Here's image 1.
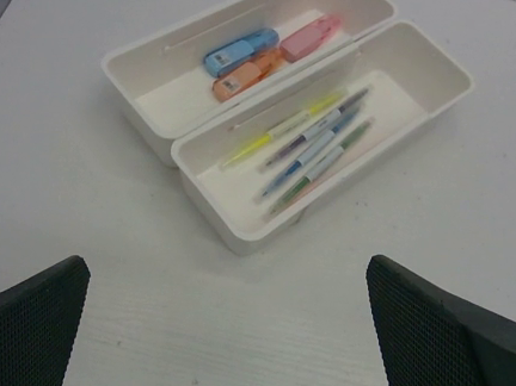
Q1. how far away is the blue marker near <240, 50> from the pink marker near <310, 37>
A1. 7.8 cm

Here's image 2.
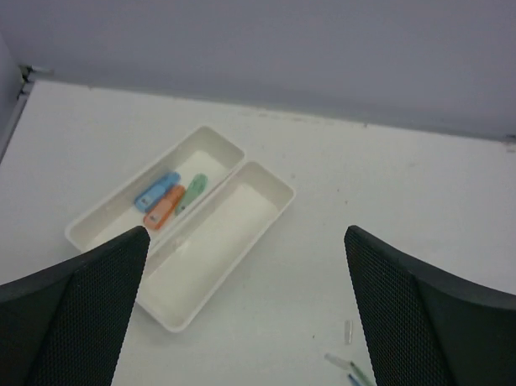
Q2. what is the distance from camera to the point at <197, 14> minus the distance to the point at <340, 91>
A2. -15.4 cm

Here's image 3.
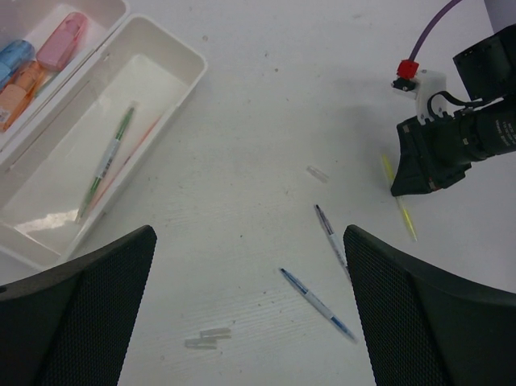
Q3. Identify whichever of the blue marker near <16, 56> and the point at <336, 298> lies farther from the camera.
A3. The point at <336, 298>

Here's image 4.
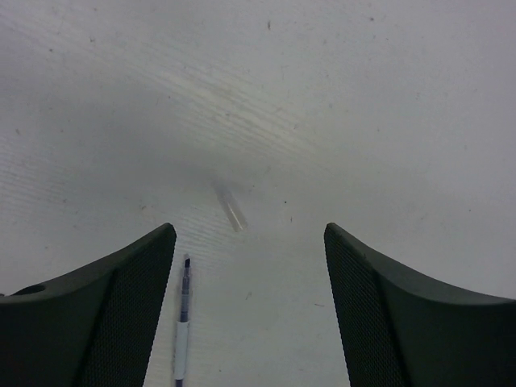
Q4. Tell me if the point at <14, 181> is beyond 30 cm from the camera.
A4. No

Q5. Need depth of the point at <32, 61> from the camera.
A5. 16.5 cm

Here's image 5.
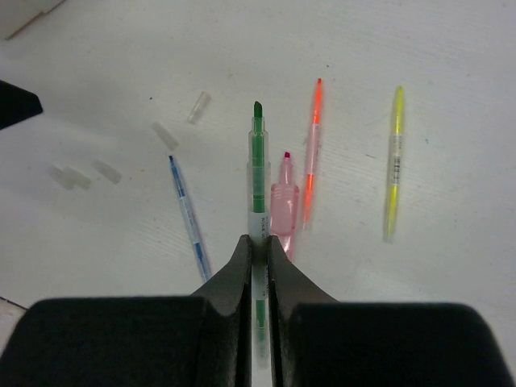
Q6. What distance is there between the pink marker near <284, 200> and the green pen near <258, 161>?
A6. 17.6 cm

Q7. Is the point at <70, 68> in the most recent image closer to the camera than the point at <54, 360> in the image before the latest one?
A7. No

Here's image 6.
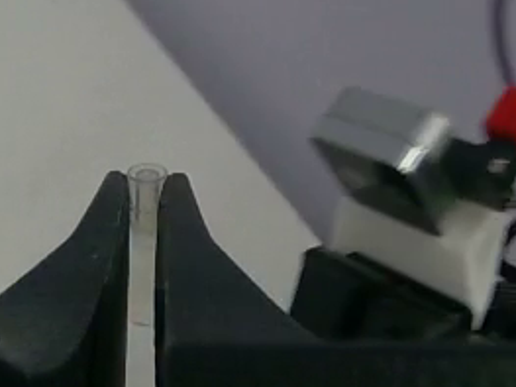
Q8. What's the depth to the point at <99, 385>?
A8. 6.0 cm

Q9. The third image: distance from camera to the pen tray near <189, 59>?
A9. 36.7 cm

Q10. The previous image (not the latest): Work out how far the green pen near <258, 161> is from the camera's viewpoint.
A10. 12.5 cm

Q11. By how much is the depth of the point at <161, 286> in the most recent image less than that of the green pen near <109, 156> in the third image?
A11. 26.2 cm

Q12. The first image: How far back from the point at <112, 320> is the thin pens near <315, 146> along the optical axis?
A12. 8.6 cm

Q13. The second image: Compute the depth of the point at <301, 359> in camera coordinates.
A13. 44.6 cm

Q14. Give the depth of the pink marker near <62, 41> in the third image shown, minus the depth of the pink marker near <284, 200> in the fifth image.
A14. 5.3 cm

